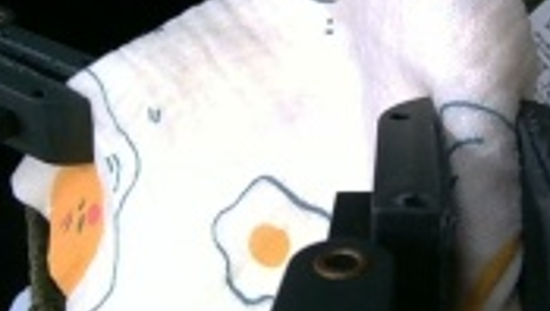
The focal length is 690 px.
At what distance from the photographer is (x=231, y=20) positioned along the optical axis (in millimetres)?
181

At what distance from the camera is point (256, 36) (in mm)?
177

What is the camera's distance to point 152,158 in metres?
0.168

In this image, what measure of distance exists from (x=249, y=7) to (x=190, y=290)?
0.075 meters

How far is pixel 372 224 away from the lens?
76 millimetres

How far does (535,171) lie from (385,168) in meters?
0.020

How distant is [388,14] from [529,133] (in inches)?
1.93

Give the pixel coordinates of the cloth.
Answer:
[259,152]

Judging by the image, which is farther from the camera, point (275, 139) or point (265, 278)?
point (275, 139)

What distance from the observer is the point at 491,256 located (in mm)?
87

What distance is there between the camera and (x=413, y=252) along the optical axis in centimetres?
7.4

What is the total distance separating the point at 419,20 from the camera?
11.8cm

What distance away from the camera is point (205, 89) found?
0.563 feet

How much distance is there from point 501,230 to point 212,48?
0.106 metres

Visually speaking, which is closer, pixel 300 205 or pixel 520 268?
pixel 520 268

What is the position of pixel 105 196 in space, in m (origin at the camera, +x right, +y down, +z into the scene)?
(-0.040, 0.010, 0.180)

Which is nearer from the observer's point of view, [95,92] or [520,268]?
[520,268]

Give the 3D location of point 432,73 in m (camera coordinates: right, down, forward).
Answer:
(0.025, -0.013, 0.107)
